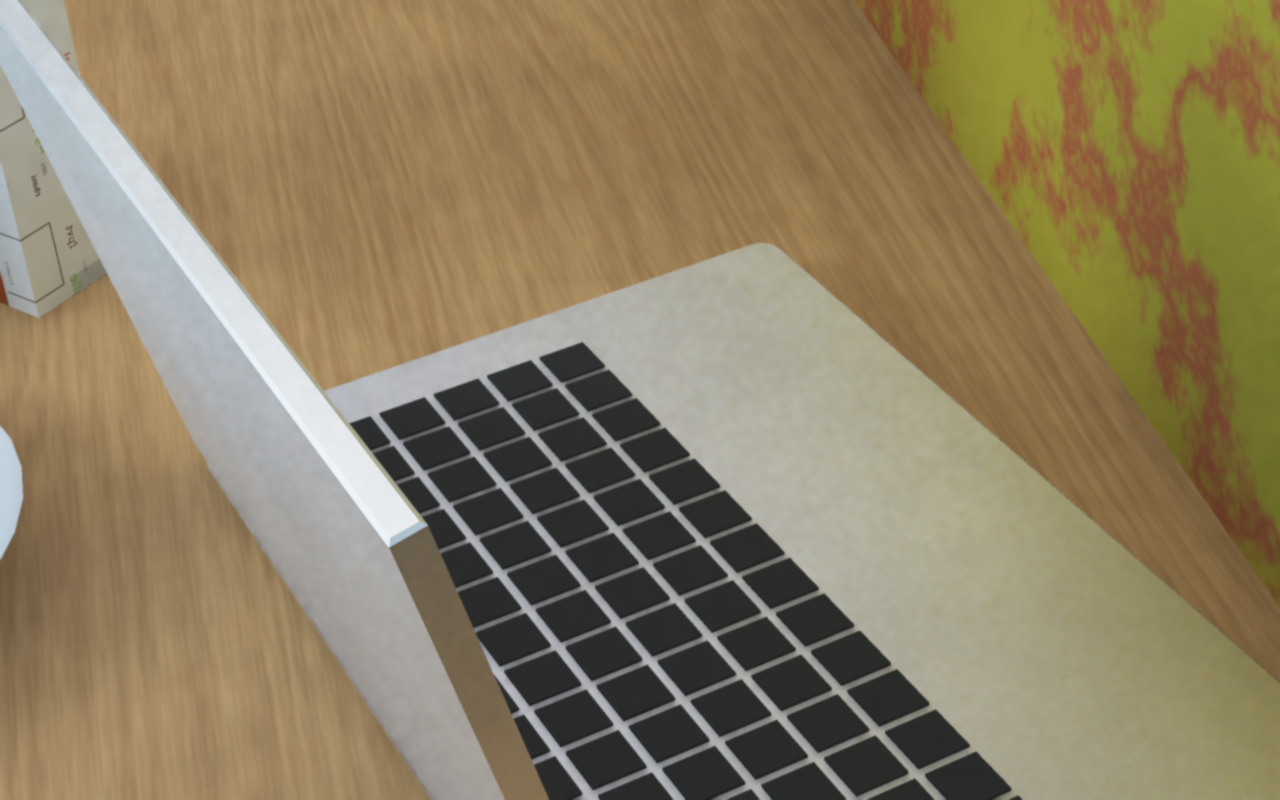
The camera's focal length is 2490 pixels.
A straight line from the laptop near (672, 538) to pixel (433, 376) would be 12.0 cm long.
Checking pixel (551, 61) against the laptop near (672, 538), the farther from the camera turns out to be pixel (551, 61).
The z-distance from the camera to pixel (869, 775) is 64.6 cm.
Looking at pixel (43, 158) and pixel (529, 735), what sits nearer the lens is pixel (529, 735).
